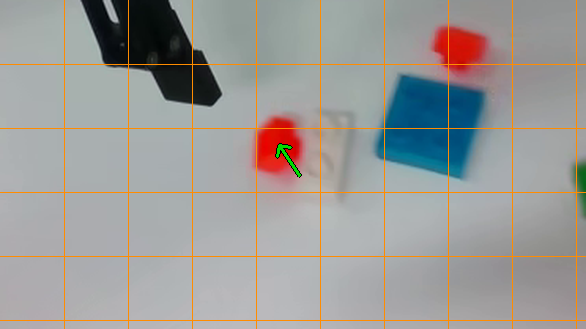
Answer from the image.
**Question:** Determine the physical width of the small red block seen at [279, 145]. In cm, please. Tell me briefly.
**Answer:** 1.7 centimeters

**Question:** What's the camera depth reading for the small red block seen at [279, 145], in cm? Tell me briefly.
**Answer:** Roughly 34.2 centimeters.

